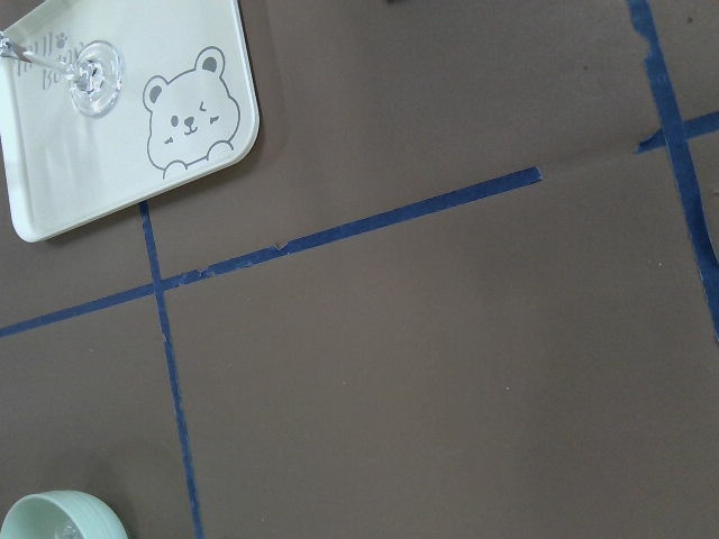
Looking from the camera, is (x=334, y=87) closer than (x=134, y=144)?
Yes

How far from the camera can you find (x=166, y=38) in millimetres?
444

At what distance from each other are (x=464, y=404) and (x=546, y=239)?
0.380 ft

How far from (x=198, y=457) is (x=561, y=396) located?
0.293 metres

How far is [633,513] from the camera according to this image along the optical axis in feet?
0.953

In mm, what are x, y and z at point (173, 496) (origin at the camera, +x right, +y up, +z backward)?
(-160, -196, -443)

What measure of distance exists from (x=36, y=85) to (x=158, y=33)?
172mm

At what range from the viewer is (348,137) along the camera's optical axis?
369 mm

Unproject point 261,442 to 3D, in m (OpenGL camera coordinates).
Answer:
(-0.077, -0.136, -0.403)

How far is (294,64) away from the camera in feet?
1.276

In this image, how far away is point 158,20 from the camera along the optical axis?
0.448 metres

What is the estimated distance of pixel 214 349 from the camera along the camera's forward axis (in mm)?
423

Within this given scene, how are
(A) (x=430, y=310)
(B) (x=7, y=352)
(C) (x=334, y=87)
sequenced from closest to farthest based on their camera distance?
(A) (x=430, y=310)
(C) (x=334, y=87)
(B) (x=7, y=352)

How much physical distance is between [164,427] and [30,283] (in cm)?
22.3

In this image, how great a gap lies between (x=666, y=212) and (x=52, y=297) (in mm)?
530

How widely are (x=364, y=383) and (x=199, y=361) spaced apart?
15.2cm

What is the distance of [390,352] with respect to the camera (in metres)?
0.355

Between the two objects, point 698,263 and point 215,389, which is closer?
point 698,263

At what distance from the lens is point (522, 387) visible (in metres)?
0.317

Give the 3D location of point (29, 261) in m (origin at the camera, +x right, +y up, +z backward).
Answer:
(-0.339, 0.007, -0.530)

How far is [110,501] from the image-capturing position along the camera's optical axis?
47.7 centimetres

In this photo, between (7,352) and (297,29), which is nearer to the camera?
(297,29)

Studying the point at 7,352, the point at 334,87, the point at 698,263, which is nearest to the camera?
the point at 698,263
